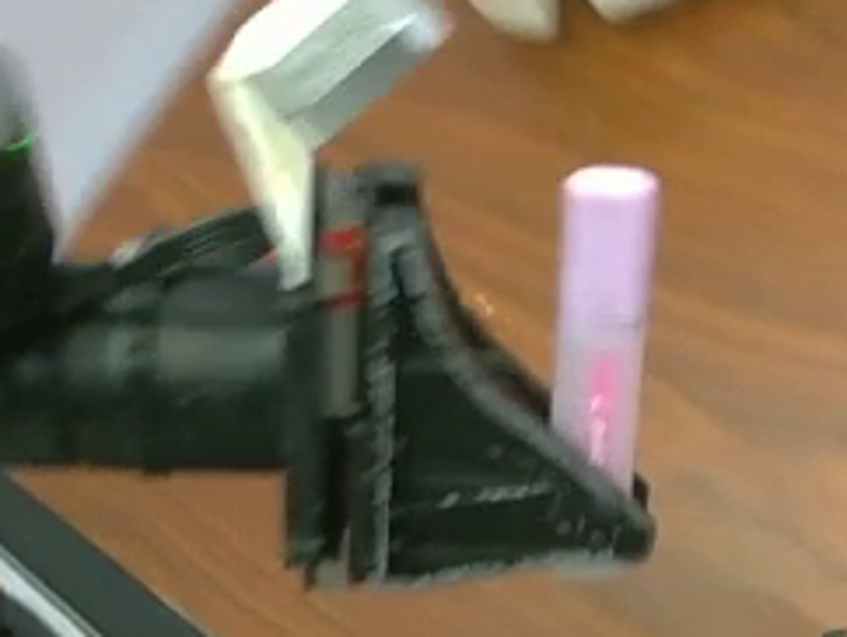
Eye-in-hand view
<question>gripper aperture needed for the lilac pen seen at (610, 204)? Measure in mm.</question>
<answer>My estimate is 23 millimetres.</answer>
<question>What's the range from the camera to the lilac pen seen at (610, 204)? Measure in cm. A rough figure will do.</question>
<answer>About 34 centimetres.</answer>
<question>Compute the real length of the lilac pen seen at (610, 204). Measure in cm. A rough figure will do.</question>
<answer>8 centimetres.</answer>
